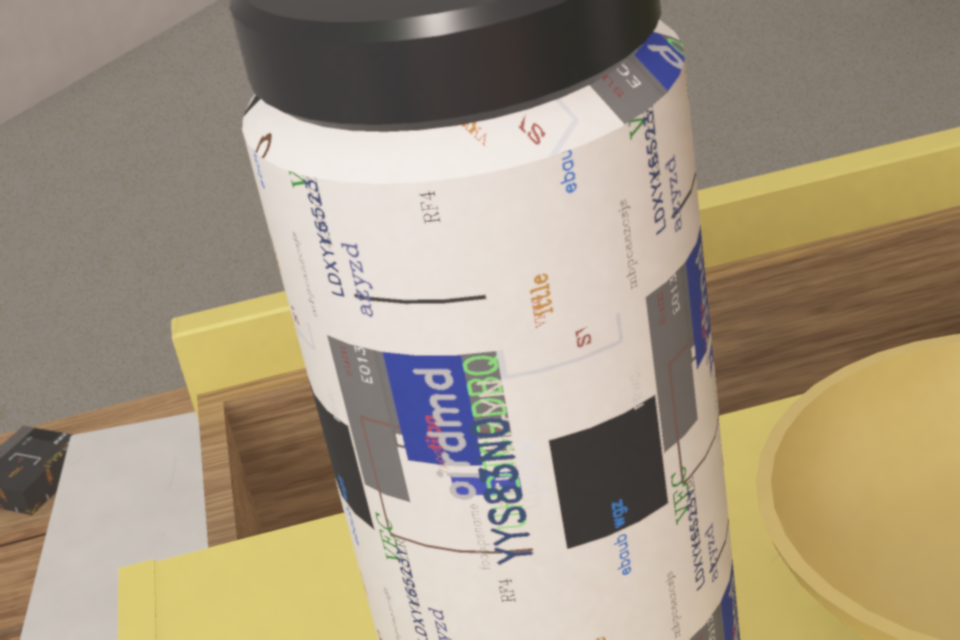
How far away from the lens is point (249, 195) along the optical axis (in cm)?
303.5

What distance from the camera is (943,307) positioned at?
1.652 feet

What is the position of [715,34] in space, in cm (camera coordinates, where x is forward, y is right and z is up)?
(336.5, 53.3, 64.6)

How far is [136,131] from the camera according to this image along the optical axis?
343.2 centimetres

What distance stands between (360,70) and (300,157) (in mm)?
18

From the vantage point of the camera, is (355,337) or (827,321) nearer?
(355,337)

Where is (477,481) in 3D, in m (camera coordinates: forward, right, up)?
(0.213, 0.000, -0.023)

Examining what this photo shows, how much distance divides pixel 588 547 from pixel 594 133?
6.5 cm

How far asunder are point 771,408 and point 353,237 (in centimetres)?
18.8

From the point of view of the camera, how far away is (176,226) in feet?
9.73

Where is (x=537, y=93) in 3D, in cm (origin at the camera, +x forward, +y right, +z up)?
(18.7, 0.7, 2.8)

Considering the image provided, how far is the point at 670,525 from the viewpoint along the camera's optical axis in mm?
227

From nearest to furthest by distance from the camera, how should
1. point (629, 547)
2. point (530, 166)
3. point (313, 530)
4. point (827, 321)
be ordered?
point (530, 166)
point (629, 547)
point (313, 530)
point (827, 321)

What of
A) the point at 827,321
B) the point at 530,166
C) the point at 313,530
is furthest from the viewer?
the point at 827,321

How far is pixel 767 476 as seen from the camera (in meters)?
0.30

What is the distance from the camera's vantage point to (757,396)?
506 millimetres

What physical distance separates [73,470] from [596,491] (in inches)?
28.01

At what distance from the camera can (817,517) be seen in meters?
0.31

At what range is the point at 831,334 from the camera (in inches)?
19.67

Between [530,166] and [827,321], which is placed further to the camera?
[827,321]

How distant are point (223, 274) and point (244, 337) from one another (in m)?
2.33

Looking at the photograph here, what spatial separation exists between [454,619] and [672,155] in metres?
0.08
